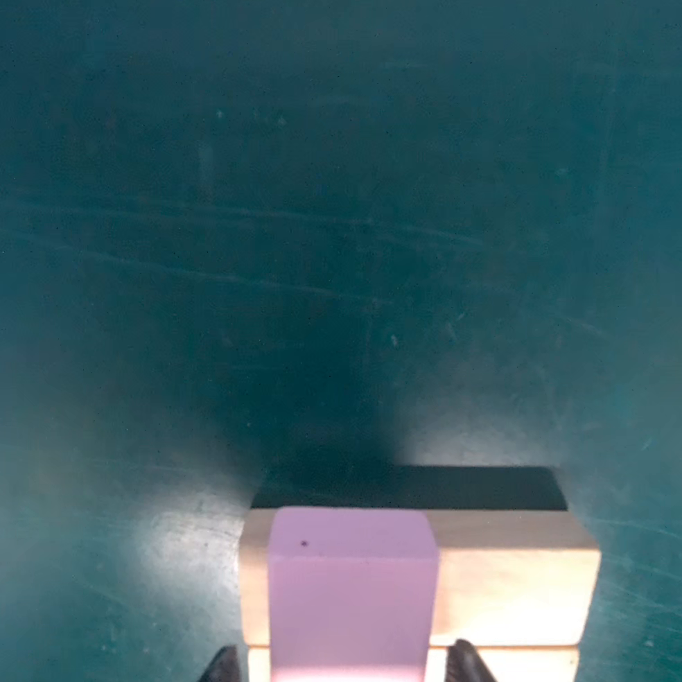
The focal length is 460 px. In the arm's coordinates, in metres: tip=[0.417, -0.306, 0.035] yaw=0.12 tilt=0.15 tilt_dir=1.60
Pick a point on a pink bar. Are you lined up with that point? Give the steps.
Pink bar: pixel (351, 590)
Spot straight below the gripper: (337, 661)
Error right in the image ≈ 0.002 m
Error up in the image ≈ 0.023 m
Image right, in the arm's axes = (cos(yaw), sin(yaw)) = (cos(0.12), sin(0.12)) = (0.993, 0.120)
Image up, in the arm's axes = (-sin(yaw), cos(yaw)) = (-0.120, 0.993)
Move = error right × image right + error up × image up = 0.002 × (0.993, 0.120) + 0.023 × (-0.120, 0.993) = (-0.001, 0.023) m
Goal = tip + move = (0.417, -0.306) + (-0.001, 0.023) = (0.416, -0.283) m
Distance to move = √((-0.001)² + 0.023²) = 0.023 m
Lined up (within 0.02 m)? 0.023 ≥ 0.02, so no
